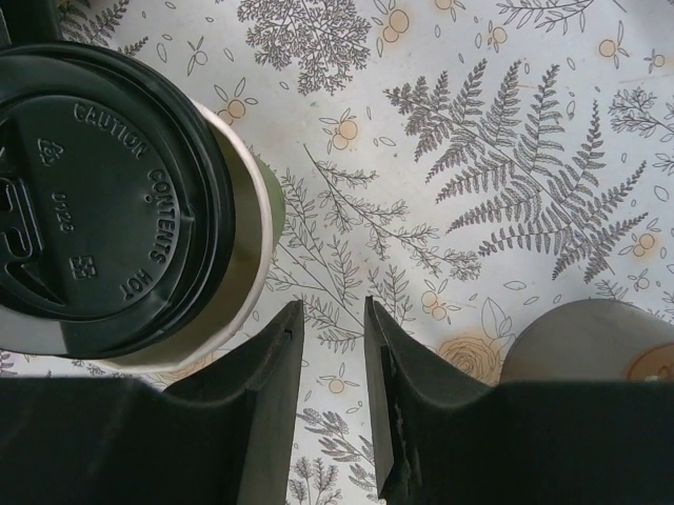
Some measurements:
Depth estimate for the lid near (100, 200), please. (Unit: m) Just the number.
0.106
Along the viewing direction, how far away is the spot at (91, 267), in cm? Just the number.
10.9
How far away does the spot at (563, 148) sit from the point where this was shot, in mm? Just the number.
222
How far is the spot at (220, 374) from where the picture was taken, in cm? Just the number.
8.2
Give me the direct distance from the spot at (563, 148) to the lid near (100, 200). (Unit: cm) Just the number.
22.1
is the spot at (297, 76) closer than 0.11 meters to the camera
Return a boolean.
False
